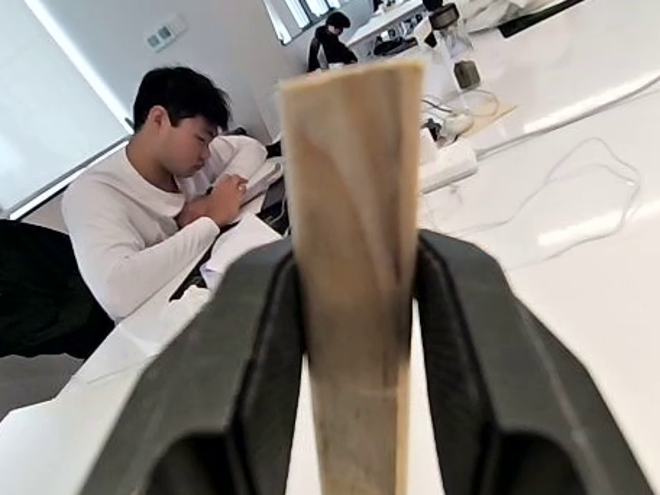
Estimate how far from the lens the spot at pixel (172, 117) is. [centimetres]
108.3
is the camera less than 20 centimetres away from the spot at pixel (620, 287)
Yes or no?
no
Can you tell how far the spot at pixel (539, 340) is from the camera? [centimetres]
6.2
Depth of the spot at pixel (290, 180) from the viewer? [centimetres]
8.0
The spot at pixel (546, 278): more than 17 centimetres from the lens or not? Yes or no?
yes
